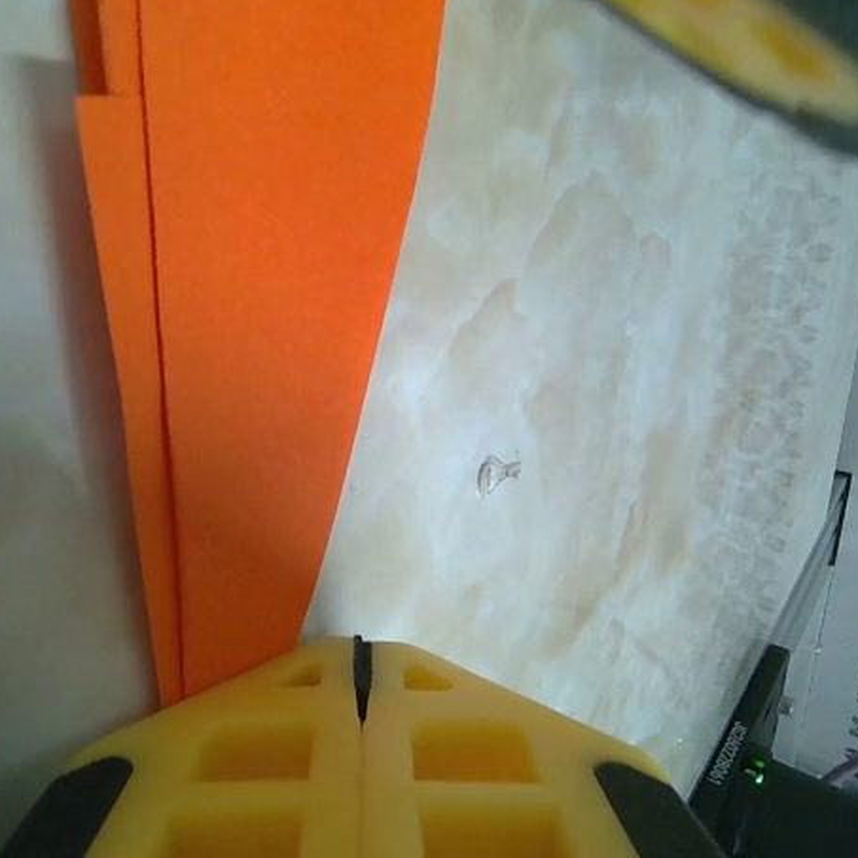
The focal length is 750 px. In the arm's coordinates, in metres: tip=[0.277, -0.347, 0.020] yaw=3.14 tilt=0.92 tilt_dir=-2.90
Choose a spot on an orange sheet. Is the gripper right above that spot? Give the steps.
Orange sheet: at (283, 76)
Going straight down, the gripper lands at: (331, 666)
Error right in the image ≈ -0.011 m
Error up in the image ≈ 0.070 m
Image right, in the arm's axes = (cos(yaw), sin(yaw)) = (cos(3.14), sin(3.14)) = (-1.000, 0.002)
Image up, in the arm's axes = (-sin(yaw), cos(yaw)) = (-0.002, -1.000)
Move = error right · image right + error up · image up = -0.011 · (-1.000, 0.002) + 0.070 · (-0.002, -1.000) = (0.011, -0.070) m
Target = tip + move = (0.277, -0.347) + (0.011, -0.070) = (0.288, -0.417) m
Length of the move = √(0.011² + (-0.070)²) = 0.071 m
Lined up (within 0.02 m)? 0.071 ≥ 0.02, so no
